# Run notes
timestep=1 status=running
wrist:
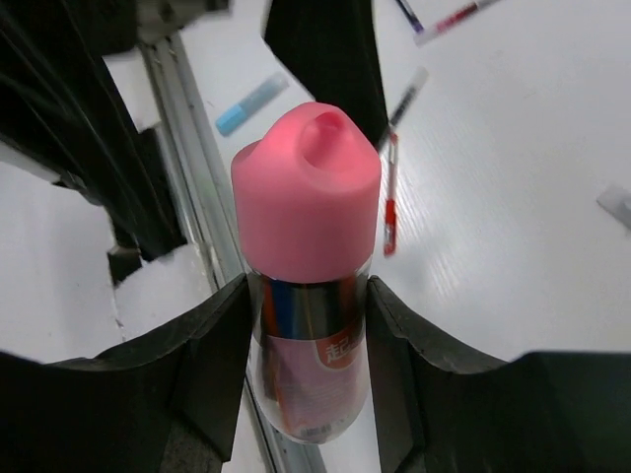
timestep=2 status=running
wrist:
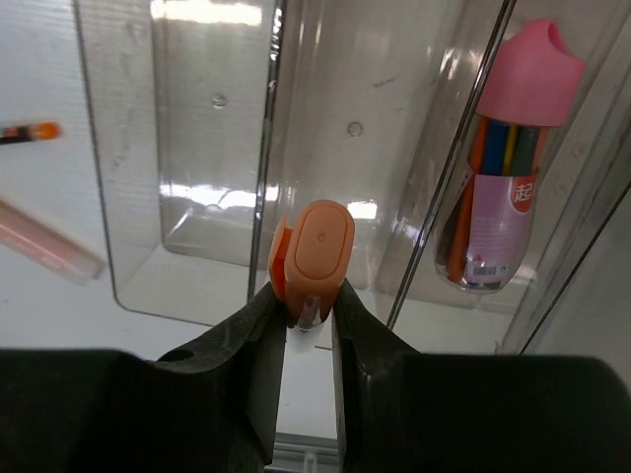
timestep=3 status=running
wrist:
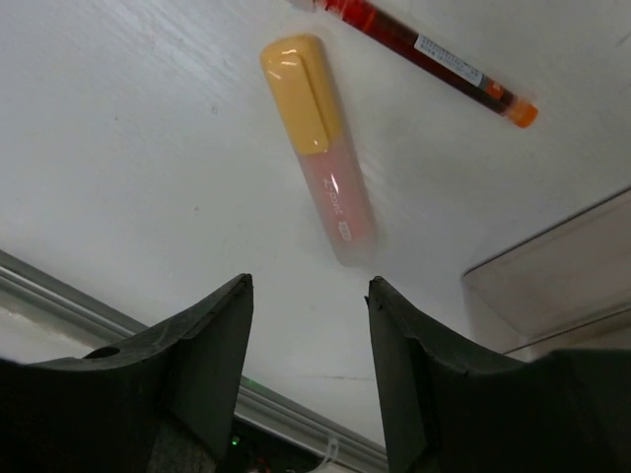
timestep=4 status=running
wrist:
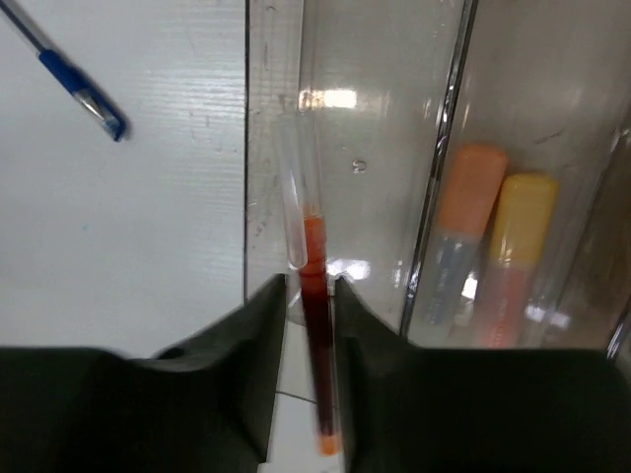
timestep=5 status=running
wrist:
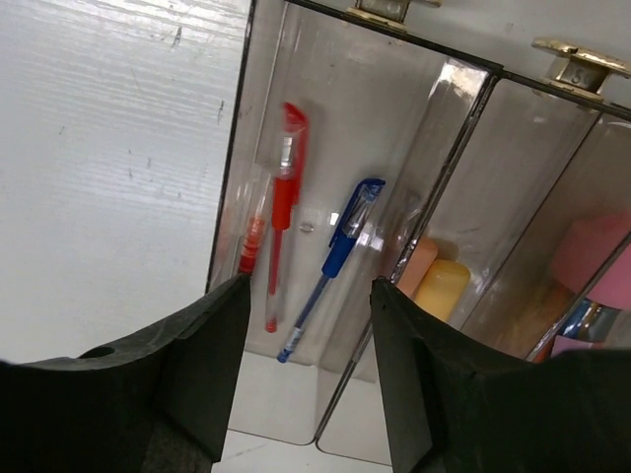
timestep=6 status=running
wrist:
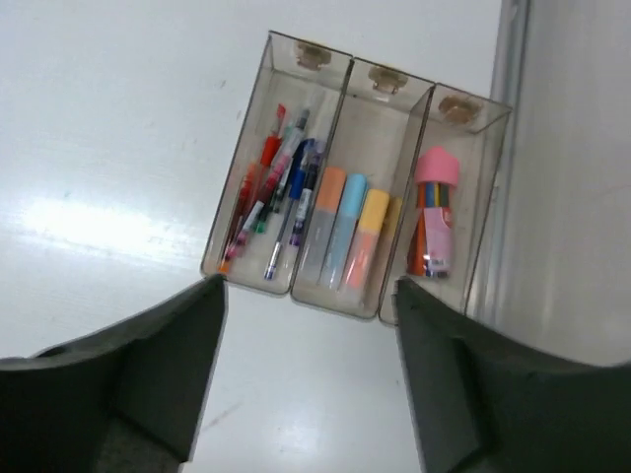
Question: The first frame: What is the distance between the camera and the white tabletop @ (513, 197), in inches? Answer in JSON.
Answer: {"result_in": 16.5}

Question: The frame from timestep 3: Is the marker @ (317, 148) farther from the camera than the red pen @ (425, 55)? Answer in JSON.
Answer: {"result": true}

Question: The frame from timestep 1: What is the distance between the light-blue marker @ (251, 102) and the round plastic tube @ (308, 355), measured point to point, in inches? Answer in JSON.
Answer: {"result_in": 18.8}

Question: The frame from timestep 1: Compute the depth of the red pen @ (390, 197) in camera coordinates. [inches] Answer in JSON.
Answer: {"result_in": 18.0}

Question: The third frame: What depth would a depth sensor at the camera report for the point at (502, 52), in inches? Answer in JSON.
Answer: {"result_in": 5.8}

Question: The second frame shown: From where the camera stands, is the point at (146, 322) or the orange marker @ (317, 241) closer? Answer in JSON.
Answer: {"result": "orange marker @ (317, 241)"}

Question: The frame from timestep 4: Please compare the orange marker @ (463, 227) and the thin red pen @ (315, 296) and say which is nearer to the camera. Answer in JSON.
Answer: {"result": "thin red pen"}

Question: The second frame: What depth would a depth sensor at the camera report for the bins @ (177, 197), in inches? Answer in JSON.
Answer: {"result_in": 9.9}

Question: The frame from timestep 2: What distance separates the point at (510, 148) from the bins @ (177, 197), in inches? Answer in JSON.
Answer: {"result_in": 7.8}

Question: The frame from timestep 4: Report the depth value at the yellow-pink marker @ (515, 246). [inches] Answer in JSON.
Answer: {"result_in": 7.3}

